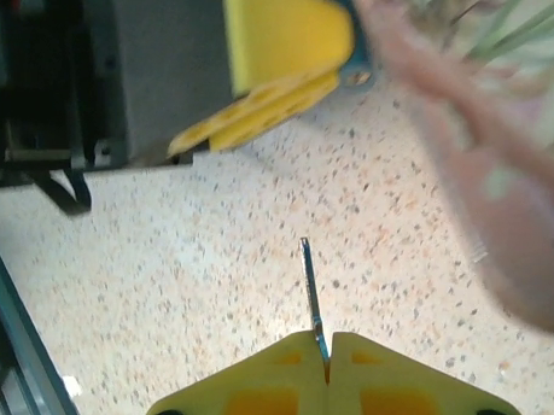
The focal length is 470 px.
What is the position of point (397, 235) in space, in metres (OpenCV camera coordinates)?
(0.054, 0.013, 0.209)

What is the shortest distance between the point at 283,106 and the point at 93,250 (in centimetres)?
25.8

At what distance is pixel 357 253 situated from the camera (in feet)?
0.725

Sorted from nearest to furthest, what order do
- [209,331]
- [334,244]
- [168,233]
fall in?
[334,244]
[209,331]
[168,233]

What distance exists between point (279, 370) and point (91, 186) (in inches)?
13.45

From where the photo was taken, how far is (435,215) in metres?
0.200

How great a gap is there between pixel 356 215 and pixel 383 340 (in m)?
0.058

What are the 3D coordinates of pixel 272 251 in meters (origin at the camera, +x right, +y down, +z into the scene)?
(-0.002, 0.023, 0.254)

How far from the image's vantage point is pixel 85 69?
0.467ft

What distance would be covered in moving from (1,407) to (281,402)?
420 millimetres

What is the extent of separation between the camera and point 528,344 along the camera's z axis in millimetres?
168

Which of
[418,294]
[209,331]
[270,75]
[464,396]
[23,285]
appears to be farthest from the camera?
[23,285]

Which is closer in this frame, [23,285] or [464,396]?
[464,396]

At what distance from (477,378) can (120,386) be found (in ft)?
0.749

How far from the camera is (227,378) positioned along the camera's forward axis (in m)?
0.075

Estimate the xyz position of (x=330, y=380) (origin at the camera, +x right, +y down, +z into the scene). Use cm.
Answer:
(0.8, 2.6, 7.3)

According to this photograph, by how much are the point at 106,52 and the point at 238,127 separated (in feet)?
0.149

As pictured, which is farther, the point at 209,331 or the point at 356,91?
the point at 209,331

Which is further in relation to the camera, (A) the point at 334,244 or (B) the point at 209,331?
(B) the point at 209,331

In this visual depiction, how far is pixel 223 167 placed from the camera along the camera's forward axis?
290 millimetres

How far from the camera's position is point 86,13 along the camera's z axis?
0.455 feet

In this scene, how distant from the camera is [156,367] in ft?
0.972

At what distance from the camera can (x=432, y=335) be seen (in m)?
0.192
